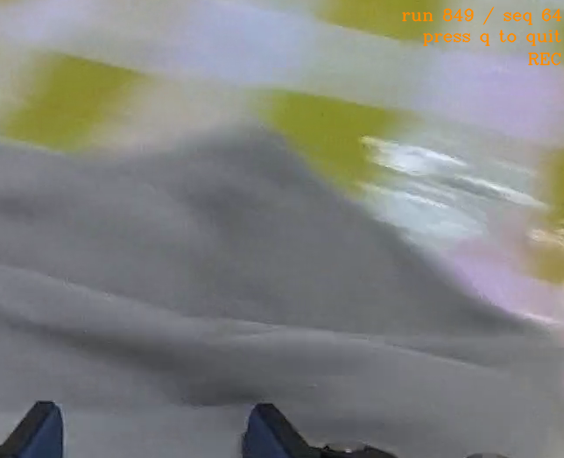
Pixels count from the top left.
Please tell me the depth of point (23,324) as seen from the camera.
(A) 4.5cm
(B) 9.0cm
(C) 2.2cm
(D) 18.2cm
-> (D) 18.2cm
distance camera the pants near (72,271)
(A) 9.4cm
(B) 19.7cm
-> (B) 19.7cm
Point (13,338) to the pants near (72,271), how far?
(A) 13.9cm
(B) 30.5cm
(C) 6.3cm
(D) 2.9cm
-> (D) 2.9cm
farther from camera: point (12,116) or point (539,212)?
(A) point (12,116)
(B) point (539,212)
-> (A) point (12,116)
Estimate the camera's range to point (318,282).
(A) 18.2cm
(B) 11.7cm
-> (A) 18.2cm
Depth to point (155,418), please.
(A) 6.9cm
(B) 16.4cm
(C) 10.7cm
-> (B) 16.4cm
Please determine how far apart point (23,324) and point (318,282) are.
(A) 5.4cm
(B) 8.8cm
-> (B) 8.8cm
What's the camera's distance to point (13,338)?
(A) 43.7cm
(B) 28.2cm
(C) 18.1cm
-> (C) 18.1cm
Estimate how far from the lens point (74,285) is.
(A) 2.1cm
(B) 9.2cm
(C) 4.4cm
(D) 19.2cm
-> (D) 19.2cm
